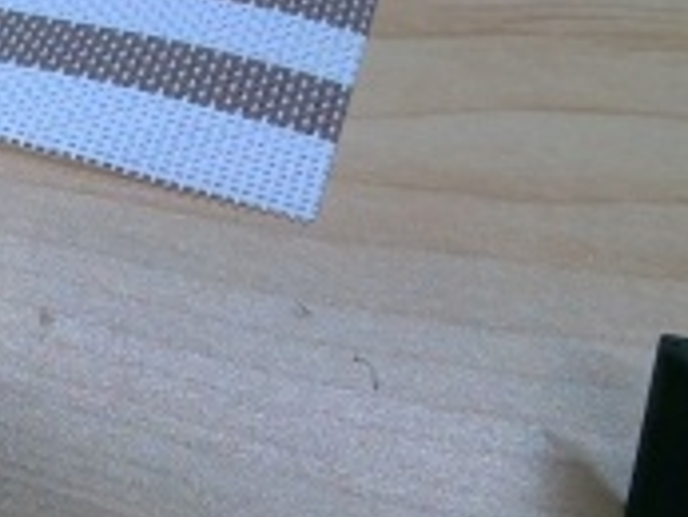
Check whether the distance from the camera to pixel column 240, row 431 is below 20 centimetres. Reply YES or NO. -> YES.
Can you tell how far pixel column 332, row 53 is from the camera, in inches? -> 5.5 inches, roughly.
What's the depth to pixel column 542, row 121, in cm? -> Close to 13.8 centimetres.
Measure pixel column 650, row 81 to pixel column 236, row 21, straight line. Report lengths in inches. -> My estimate is 2.6 inches.
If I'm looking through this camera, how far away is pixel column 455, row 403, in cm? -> I'd say 11.1 centimetres.
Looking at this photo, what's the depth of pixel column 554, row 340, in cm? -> I'd estimate 11.8 centimetres.
